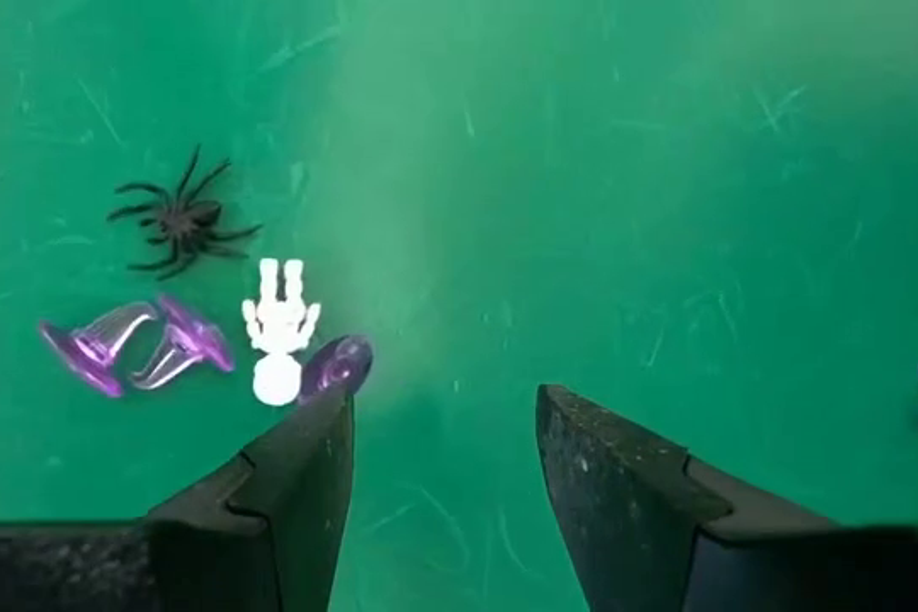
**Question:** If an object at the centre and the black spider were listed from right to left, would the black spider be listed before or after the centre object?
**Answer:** After

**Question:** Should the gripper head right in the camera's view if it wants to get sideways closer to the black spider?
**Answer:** No

